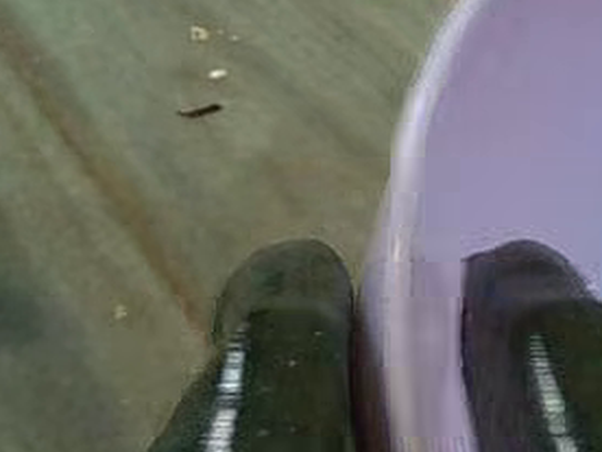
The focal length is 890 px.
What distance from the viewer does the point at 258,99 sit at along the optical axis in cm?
22.5

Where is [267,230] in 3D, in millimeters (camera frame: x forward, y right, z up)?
(190, -7, -1)

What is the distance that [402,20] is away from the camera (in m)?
0.263

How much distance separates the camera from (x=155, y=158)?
0.204 m

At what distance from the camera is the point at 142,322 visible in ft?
0.553

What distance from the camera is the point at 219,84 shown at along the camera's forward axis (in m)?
0.228

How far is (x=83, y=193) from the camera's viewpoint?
193mm

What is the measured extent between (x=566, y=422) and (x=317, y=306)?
2.5 cm

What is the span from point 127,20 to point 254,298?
0.179m

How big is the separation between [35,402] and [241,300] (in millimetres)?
84

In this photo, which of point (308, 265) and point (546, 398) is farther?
point (308, 265)

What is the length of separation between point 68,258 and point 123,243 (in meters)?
0.011

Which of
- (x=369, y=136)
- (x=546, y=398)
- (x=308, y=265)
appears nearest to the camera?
(x=546, y=398)

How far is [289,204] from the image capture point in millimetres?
197

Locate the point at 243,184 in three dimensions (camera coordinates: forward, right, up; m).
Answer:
(0.201, -0.013, 0.009)

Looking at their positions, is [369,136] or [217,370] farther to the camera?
[369,136]

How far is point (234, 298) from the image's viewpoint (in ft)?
0.280

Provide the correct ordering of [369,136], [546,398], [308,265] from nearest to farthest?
[546,398]
[308,265]
[369,136]

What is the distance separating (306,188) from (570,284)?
0.407 feet

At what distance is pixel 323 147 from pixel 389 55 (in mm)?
48

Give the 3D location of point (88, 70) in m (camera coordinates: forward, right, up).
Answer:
(0.225, -0.052, 0.038)

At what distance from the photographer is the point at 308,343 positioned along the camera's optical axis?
74 mm
